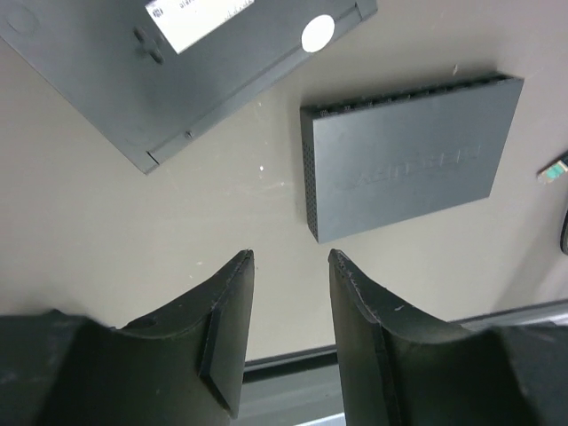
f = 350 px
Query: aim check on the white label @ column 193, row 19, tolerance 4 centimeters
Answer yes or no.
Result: no
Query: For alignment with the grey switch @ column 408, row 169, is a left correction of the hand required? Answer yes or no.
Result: no
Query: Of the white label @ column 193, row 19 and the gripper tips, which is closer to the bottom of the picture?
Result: The gripper tips are nearer the bottom of the picture than the white label @ column 193, row 19.
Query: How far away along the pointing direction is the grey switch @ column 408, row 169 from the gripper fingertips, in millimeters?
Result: 108 millimeters more.
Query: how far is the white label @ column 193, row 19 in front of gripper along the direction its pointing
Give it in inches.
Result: About 4 inches.
